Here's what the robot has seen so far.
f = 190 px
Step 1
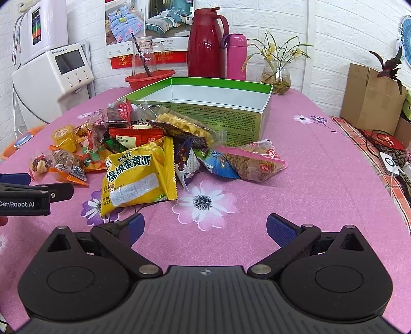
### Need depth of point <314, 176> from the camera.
The depth is 243mm.

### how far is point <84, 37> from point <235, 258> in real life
About 1028mm.

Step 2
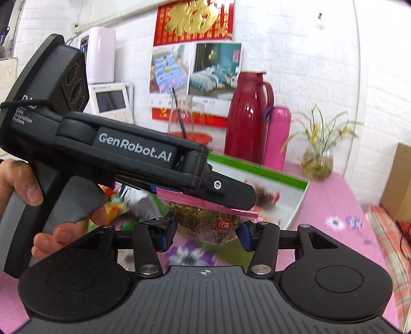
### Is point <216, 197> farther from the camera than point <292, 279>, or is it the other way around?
Point <216, 197> is more distant.

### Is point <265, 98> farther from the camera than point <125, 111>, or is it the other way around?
Probably point <125, 111>.

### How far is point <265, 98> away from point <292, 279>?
About 582mm apart.

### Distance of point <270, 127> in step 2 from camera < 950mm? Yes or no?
yes

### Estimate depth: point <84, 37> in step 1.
Around 613mm.

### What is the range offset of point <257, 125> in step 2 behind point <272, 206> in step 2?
185mm more distance.

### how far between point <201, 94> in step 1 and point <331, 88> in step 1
roughly 575mm

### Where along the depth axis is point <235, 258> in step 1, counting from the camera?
Maybe 157mm.

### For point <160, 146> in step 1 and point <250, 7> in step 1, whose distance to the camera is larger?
I'd go with point <250, 7> in step 1.

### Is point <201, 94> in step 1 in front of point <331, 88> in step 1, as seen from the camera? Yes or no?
yes

